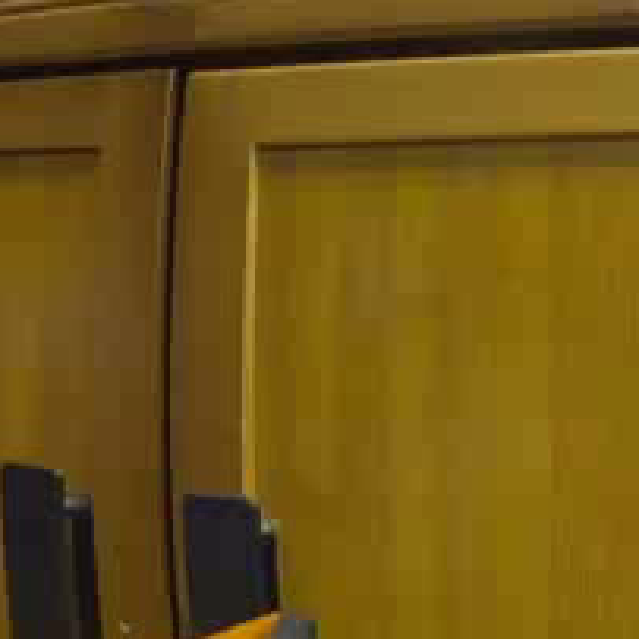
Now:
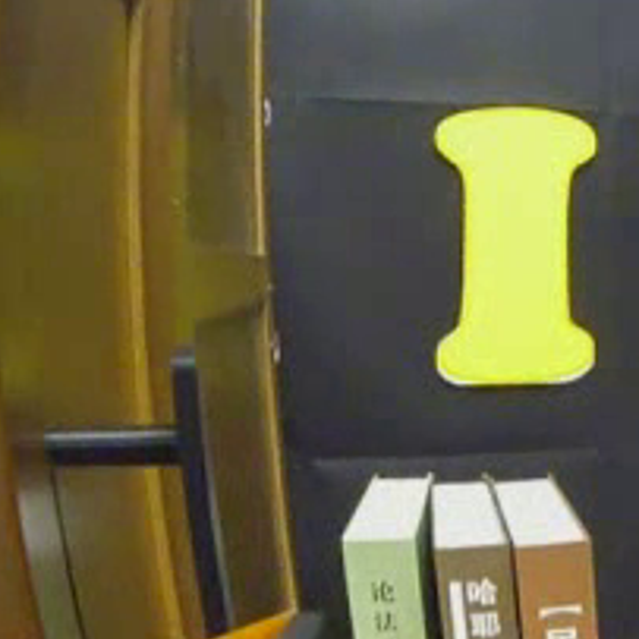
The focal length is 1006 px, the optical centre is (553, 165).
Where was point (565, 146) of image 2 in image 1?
out of view
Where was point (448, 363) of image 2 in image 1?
out of view
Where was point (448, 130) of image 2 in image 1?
out of view
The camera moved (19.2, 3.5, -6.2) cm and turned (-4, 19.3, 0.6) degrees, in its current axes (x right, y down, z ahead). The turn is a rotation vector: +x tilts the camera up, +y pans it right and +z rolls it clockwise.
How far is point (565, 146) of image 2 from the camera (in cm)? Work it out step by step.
Match in image 1: out of view, so can't triangulate
Depth by eye ≈ 107.9 cm
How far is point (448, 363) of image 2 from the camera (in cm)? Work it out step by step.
Match in image 1: out of view, so can't triangulate
Depth by eye ≈ 102.5 cm
